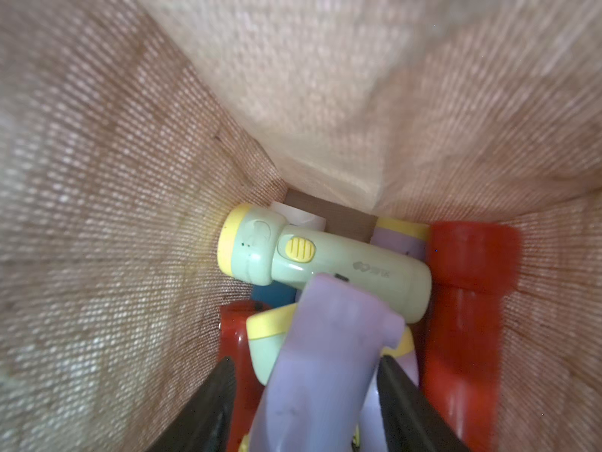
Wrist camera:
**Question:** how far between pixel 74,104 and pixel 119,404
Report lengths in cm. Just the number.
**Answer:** 10.4

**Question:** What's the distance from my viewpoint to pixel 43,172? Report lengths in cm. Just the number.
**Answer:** 6.4

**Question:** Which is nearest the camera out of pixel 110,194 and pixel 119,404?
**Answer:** pixel 110,194

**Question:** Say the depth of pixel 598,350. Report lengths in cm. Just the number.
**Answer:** 8.8

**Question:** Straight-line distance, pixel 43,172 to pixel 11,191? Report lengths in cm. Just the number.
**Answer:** 0.7

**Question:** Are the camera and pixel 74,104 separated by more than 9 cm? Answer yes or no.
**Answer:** no

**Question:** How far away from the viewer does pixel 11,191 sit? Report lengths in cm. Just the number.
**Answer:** 5.9

